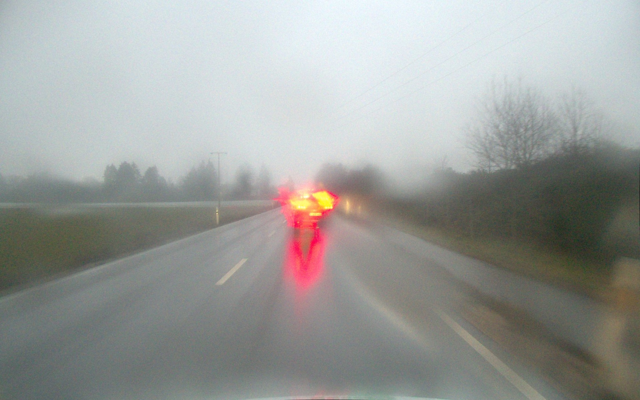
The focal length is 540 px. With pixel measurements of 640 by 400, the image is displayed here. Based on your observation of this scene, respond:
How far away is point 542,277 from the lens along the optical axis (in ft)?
40.8

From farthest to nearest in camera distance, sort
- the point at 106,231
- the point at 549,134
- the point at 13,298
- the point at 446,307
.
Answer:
the point at 106,231 > the point at 549,134 > the point at 13,298 > the point at 446,307

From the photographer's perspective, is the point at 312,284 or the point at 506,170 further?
the point at 506,170

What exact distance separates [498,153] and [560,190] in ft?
28.8

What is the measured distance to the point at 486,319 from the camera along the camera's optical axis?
741 cm

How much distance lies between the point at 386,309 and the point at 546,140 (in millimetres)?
27108

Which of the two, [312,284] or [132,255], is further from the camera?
[312,284]

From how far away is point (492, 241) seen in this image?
2195 cm

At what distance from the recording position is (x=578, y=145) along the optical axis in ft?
103

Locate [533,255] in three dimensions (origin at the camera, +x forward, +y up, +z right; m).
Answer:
(16.49, -1.70, 6.38)

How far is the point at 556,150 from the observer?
32335mm

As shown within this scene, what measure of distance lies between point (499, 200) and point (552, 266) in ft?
29.5

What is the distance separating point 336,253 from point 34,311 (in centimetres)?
1439

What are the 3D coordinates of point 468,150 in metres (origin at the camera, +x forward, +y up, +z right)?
(27.67, 2.27, 7.37)

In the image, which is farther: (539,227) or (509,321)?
(539,227)

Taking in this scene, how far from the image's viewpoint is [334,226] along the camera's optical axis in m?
21.5

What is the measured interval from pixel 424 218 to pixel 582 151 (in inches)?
390

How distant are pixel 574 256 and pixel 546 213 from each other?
2.94 metres

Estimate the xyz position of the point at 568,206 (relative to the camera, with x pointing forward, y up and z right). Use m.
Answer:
(15.50, -0.28, 7.01)

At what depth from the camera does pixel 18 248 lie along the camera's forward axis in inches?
1222

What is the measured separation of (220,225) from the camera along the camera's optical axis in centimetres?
3420

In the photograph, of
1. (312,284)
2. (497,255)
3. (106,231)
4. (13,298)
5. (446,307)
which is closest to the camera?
(446,307)

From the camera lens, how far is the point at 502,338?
6.24 metres
